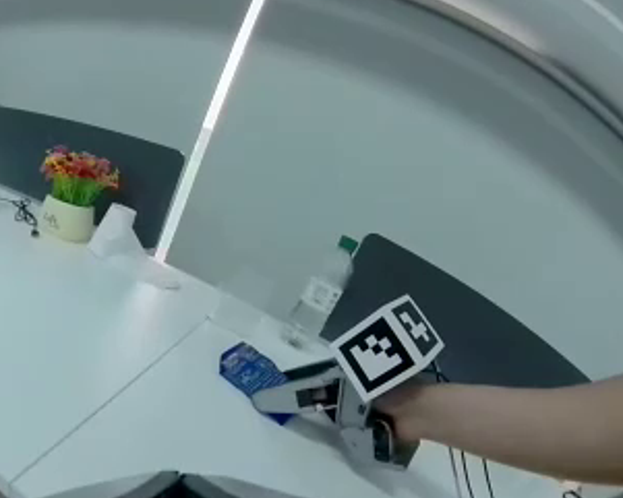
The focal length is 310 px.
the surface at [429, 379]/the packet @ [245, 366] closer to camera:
surface at [429, 379]
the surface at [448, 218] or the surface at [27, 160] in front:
surface at [27, 160]
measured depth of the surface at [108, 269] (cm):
48.1
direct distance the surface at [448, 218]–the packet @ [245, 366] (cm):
77.2
